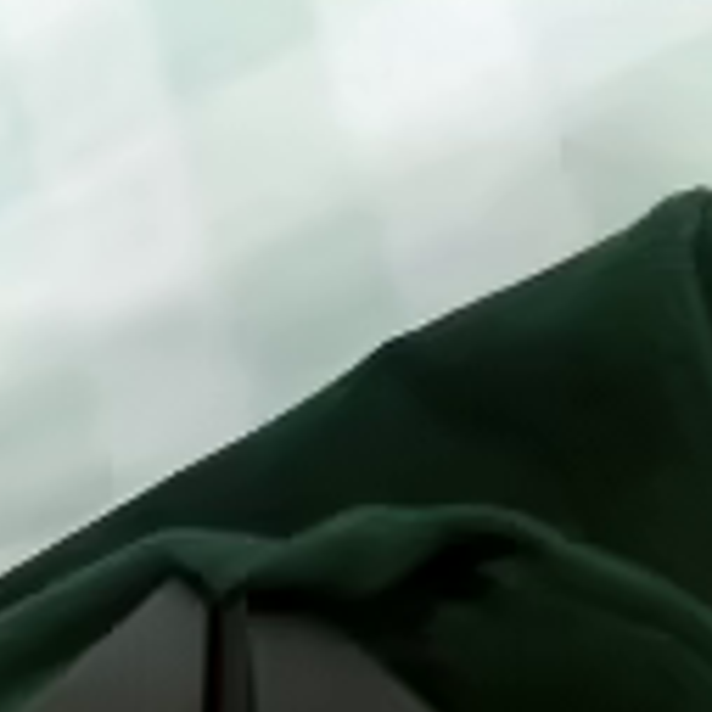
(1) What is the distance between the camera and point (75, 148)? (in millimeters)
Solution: Close to 322 millimeters.
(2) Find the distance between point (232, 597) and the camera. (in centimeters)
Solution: 18 centimeters.
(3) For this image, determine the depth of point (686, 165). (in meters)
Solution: Around 0.25 meters.
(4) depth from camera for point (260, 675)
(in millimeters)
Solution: It's about 154 millimeters away.
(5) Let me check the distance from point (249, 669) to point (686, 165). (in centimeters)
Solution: That's roughly 14 centimeters.
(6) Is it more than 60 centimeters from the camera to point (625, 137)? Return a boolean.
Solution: false
